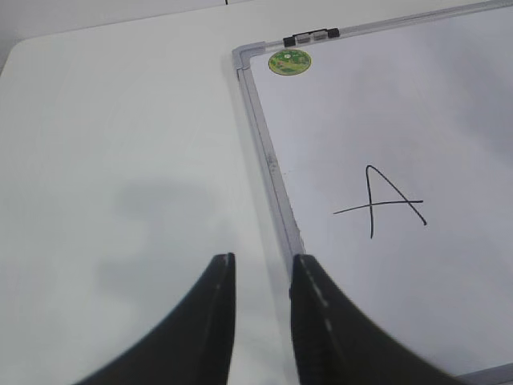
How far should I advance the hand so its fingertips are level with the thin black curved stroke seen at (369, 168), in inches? 11.4 inches
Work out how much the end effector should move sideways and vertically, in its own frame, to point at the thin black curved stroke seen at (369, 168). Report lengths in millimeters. 114 millimeters to the right, 61 millimeters down
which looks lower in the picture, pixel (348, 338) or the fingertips pixel (348, 338)
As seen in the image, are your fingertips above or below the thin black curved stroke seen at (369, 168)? below
